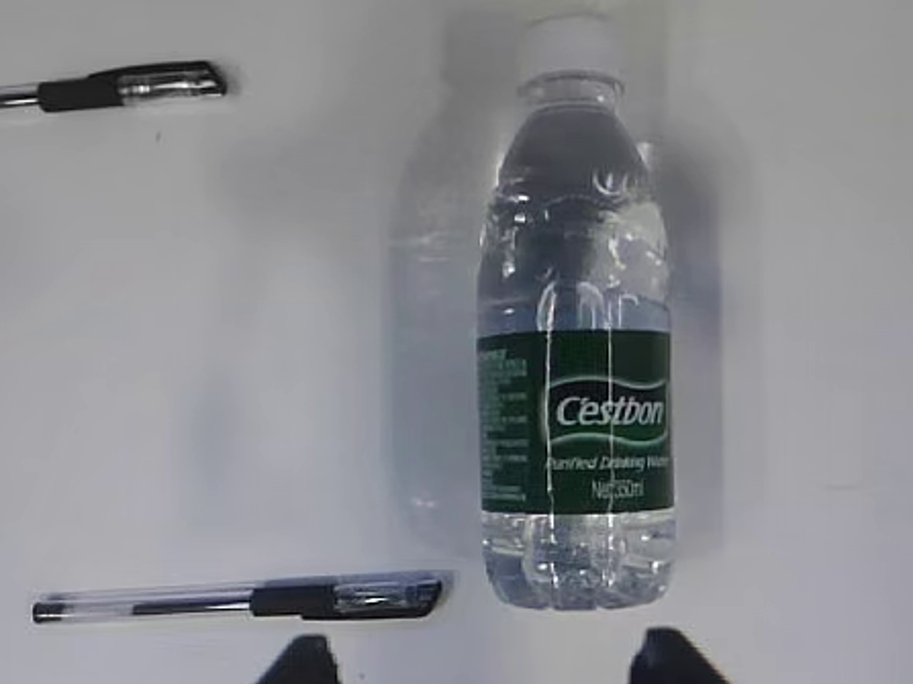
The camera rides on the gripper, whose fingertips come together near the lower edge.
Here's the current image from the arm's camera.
### how far should the hand go to the side and up or down to be in front of the white cap
In inches, please. Count right and down as positive.
[1.3, -2.4]

### What is the depth gap between the gripper fingertips and the white cap, along the approach direction only? In inches, please.
8.7

